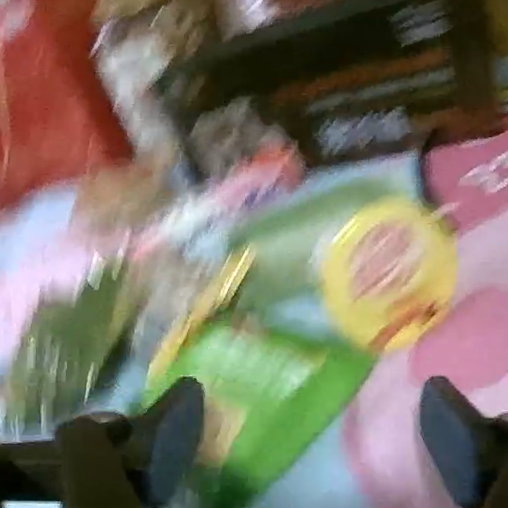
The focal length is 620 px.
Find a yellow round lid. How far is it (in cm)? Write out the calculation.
Position in the image: (391, 263)
Endpoints: (337, 327), (441, 223)
Size in pixels = sqrt((441 - 337)**2 + (327 - 223)**2) = 147 px
Real size ~ 4.8 cm
Distance from the camera = focal length * real size / size in pixels = 620 * 4.8 / 147 = 20.2 cm
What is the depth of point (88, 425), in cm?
9.0
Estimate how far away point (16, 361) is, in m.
0.269
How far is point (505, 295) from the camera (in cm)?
20.2
